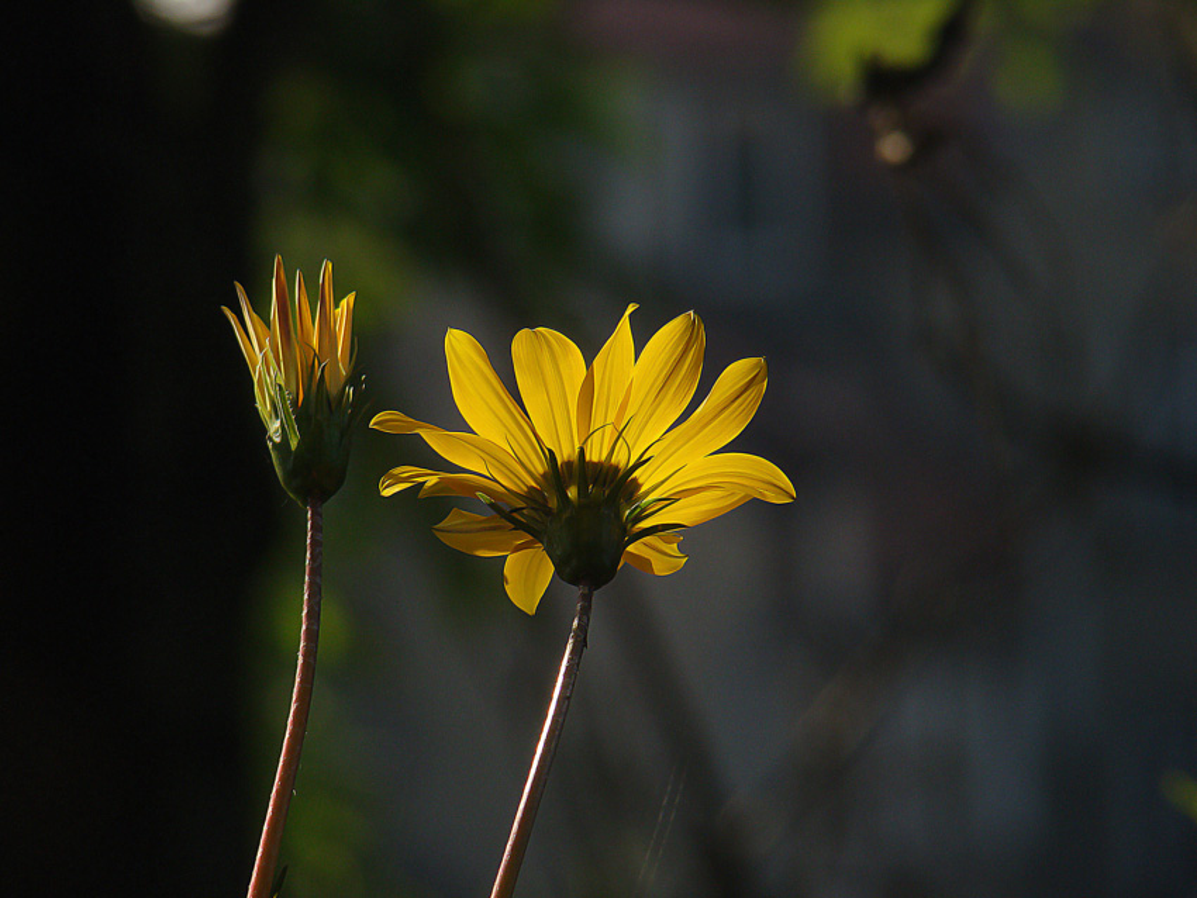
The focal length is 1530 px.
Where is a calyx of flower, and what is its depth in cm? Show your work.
Location: (313, 437)
Edge pixels: (299, 503), (323, 366)
Size in the image = √((323 − 299)² + (503 − 366)²) = 139 px
True size ≈ 2.5 cm
Distance = focal length × true size ÷ size in the image = 1530 × 2.5 ÷ 139 = 27.5 cm
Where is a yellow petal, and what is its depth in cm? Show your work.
Location: (459, 449)
Edge pixels: (378, 414), (531, 484)
Size in the image = √((531 − 378)² + (484 − 414)²) = 168 px
True size ≈ 2.8 cm
Distance = focal length × true size ÷ size in the image = 1530 × 2.8 ÷ 168 = 25.5 cm
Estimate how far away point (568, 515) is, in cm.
26.0
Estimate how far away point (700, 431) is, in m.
0.260
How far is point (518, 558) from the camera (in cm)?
27.7
